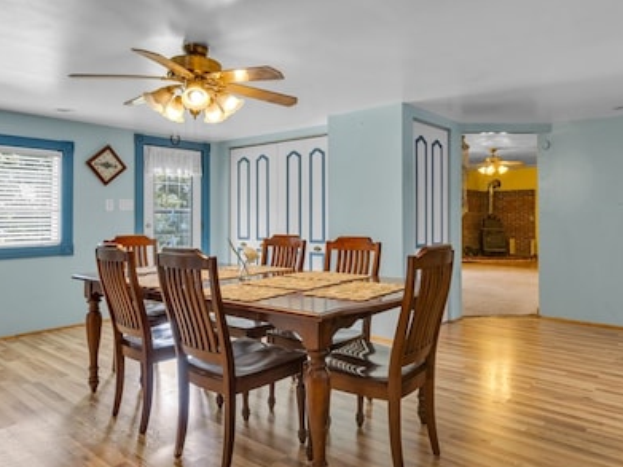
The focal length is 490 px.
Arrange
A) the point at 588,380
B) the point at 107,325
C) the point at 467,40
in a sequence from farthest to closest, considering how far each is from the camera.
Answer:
the point at 107,325, the point at 588,380, the point at 467,40

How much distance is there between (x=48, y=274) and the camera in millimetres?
5033

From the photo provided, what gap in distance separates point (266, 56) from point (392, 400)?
218 cm

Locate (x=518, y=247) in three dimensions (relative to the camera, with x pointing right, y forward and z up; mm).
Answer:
(5276, 12242, -357)

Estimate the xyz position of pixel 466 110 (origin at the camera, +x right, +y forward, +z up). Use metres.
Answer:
(1.52, 4.71, 1.21)

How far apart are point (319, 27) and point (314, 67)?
2.30ft

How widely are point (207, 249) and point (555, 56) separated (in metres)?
4.75

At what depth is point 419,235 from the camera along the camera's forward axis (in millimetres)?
4774

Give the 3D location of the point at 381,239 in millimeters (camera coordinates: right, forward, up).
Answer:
(671, 4615, -57)

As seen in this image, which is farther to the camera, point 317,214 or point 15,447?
point 317,214

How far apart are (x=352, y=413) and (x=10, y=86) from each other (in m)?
3.53

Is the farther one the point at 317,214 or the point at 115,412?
the point at 317,214

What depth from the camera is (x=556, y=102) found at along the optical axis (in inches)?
169

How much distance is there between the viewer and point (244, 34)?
2.68 meters

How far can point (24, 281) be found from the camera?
4.87 meters

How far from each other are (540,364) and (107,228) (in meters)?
4.52

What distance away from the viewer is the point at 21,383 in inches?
136

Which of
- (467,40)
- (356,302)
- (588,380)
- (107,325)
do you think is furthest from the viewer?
(107,325)

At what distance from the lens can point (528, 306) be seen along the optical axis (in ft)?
19.8

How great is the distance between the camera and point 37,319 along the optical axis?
195 inches

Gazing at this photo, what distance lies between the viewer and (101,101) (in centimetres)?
427

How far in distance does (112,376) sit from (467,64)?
333 centimetres

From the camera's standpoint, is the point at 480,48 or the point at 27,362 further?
the point at 27,362
